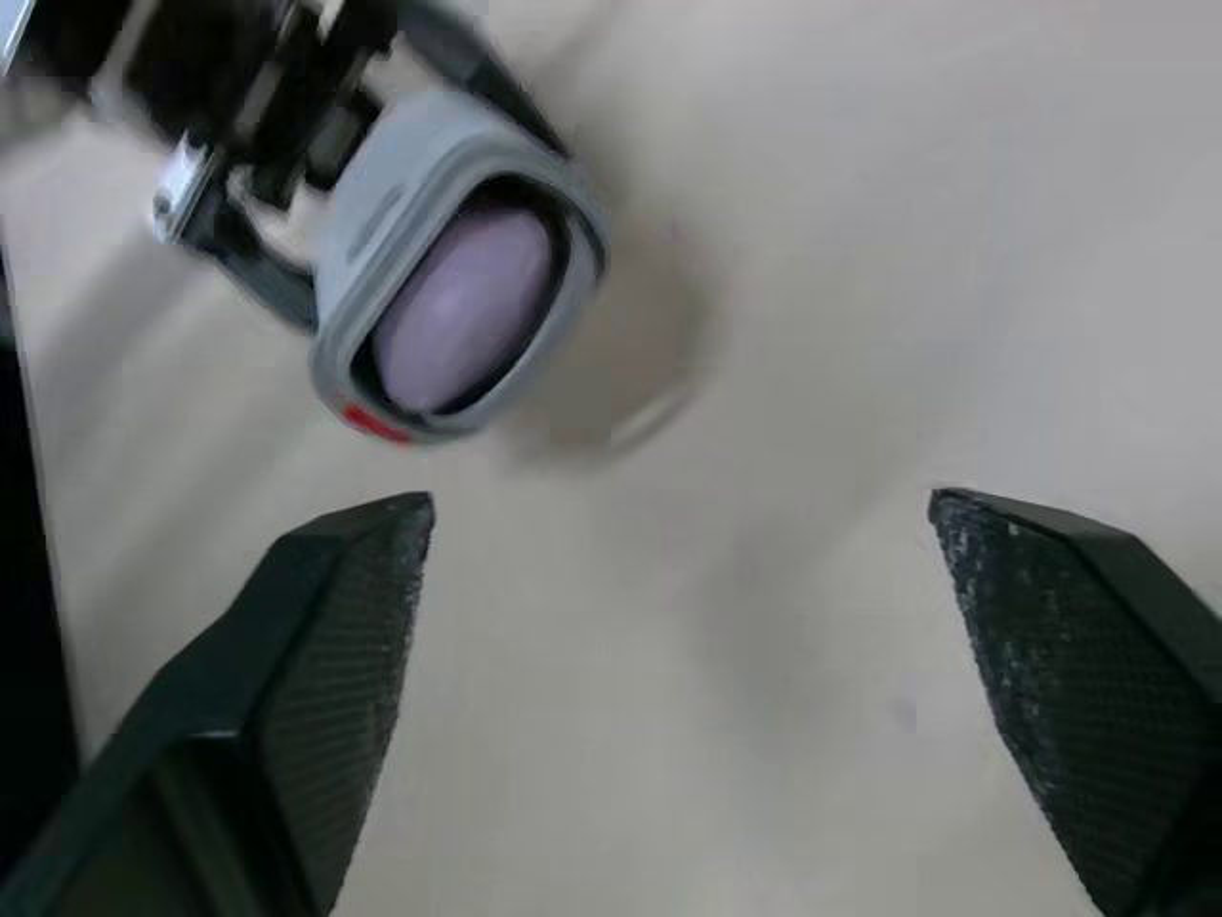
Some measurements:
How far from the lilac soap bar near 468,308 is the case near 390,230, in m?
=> It's about 0.021 metres.
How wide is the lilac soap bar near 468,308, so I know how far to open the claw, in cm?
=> About 2.5 centimetres.
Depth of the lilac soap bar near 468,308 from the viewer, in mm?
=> The lilac soap bar near 468,308 sits about 146 millimetres away.
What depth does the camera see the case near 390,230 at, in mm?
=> Looks like 142 millimetres.
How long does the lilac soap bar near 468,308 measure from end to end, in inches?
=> My estimate is 1.9 inches.
